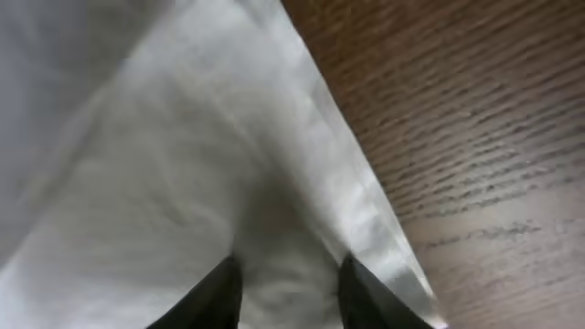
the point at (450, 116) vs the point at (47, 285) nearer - the point at (450, 116)
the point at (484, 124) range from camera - 8.1 cm
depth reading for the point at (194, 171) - 8.9 cm
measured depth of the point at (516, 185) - 8.6 cm
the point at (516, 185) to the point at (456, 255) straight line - 2.8 cm
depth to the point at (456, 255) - 9.5 cm
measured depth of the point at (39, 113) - 8.6 cm
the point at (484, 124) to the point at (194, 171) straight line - 8.4 cm
